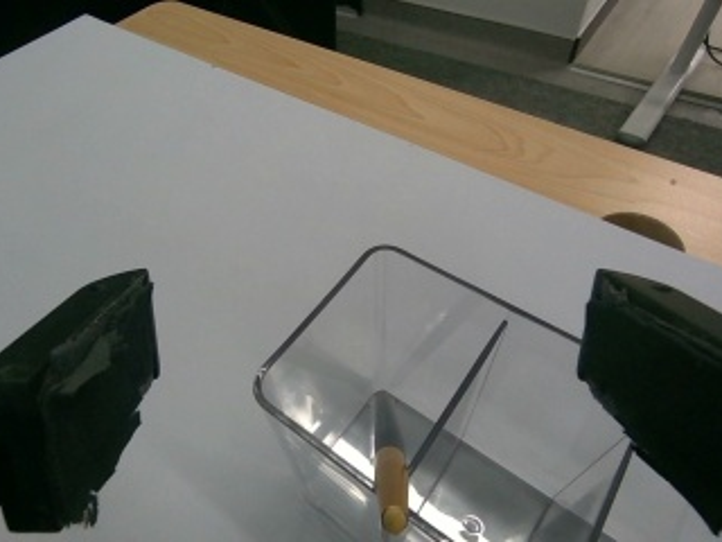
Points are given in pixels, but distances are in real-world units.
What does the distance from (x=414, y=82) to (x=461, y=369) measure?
31.2 cm

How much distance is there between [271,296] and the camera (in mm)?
260

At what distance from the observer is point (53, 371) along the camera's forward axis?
59 millimetres

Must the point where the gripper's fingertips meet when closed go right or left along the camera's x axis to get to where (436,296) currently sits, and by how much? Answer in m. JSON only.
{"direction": "right", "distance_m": 0.022}

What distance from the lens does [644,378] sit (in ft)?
0.271

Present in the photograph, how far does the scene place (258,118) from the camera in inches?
14.08

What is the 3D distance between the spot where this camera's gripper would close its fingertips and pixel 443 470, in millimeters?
120

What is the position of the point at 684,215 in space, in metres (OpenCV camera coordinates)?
(0.195, -0.033, 0.312)

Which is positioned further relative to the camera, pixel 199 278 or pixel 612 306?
pixel 199 278

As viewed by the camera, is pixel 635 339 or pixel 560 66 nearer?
pixel 635 339

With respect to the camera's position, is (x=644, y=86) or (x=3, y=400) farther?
(x=644, y=86)

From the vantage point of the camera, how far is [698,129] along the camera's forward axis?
4.227ft

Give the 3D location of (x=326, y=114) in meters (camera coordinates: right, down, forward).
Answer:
(-0.026, -0.114, 0.356)

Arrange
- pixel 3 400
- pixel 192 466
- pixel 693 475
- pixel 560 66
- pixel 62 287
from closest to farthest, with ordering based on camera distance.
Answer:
pixel 3 400 → pixel 693 475 → pixel 192 466 → pixel 62 287 → pixel 560 66

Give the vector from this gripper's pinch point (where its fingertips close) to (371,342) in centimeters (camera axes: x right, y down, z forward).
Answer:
(0.4, 1.6, 5.7)

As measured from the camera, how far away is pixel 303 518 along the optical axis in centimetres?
19.3

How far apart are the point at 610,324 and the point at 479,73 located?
60.53 inches

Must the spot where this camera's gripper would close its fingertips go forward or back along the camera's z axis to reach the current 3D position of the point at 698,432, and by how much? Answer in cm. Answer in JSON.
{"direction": "back", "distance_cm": 3.9}

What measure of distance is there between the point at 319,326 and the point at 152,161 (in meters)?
0.255

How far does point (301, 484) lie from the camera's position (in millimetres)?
197

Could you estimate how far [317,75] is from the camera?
0.429m

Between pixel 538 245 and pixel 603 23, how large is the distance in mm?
1647

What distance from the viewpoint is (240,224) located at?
29.3 centimetres

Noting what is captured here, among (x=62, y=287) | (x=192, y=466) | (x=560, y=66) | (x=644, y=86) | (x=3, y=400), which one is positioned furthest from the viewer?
(x=560, y=66)

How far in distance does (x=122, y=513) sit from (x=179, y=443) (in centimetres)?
3.4

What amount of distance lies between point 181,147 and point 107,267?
110 millimetres

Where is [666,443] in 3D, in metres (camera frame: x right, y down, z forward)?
(0.047, 0.027, 0.080)
